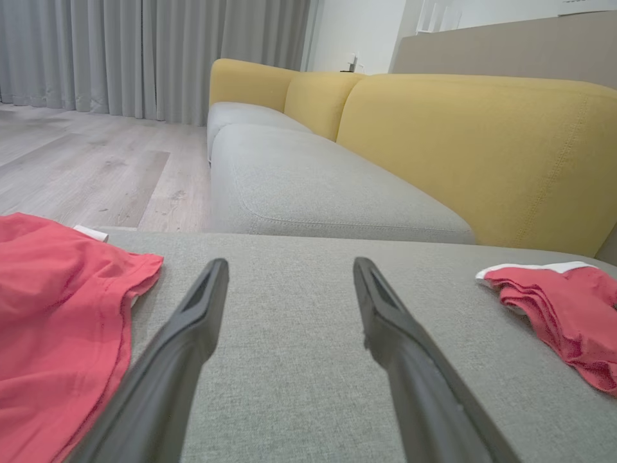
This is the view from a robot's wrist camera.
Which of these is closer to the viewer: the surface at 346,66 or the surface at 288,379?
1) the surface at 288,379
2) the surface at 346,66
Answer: 1
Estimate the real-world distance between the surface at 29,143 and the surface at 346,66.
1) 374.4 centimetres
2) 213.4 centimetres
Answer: 2
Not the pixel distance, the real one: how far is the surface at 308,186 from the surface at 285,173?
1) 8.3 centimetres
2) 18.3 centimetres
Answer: 1
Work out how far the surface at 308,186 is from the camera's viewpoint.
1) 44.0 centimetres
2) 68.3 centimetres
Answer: 2
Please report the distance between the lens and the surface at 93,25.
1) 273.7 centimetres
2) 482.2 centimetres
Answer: 1
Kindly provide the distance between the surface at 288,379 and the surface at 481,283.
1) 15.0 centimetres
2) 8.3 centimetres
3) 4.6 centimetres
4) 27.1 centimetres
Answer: 4
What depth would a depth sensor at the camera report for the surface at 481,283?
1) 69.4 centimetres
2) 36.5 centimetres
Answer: 2
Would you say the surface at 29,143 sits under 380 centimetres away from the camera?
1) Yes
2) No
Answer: 1
